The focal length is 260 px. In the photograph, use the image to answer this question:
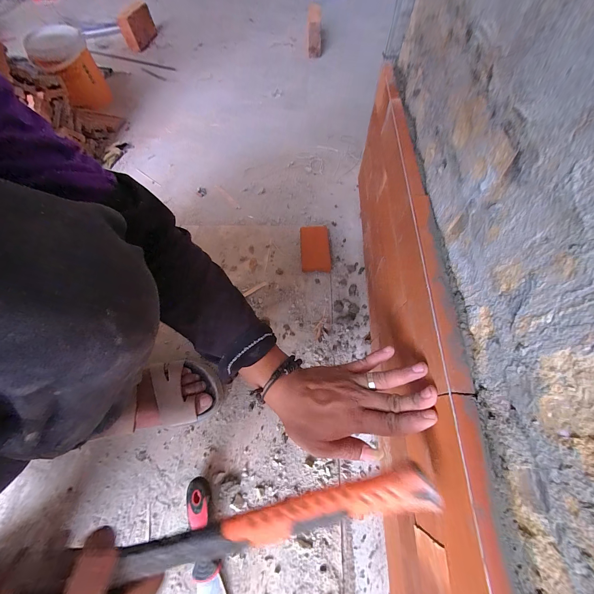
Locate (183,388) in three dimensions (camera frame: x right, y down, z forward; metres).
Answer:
(-0.184, 0.147, 0.414)

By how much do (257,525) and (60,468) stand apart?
1.304ft

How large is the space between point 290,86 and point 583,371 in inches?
43.52

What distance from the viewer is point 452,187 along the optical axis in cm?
27.4

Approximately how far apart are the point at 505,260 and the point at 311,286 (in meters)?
0.363

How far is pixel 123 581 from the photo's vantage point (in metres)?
0.190

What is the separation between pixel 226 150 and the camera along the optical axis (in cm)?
77.9

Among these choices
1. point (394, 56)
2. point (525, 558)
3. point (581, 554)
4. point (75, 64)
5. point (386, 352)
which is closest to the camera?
point (581, 554)

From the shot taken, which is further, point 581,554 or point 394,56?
point 394,56

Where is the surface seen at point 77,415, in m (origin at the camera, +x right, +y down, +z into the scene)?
(-0.124, 0.067, 0.145)

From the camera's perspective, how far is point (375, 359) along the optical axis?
0.296 m

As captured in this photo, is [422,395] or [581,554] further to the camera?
[422,395]

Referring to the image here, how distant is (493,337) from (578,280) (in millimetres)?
73

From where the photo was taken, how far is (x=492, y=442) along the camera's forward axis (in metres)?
0.193

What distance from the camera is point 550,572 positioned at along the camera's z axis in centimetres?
14.7

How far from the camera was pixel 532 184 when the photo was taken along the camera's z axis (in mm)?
173

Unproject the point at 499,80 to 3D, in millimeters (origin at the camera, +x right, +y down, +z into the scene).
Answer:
(168, -181, 214)

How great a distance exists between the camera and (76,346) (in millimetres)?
112

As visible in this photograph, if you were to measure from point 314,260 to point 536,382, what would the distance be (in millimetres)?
436

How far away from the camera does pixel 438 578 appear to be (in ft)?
0.719

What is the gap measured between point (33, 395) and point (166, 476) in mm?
365

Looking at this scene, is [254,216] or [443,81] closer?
[443,81]

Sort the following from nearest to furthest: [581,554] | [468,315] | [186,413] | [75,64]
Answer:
1. [581,554]
2. [468,315]
3. [186,413]
4. [75,64]
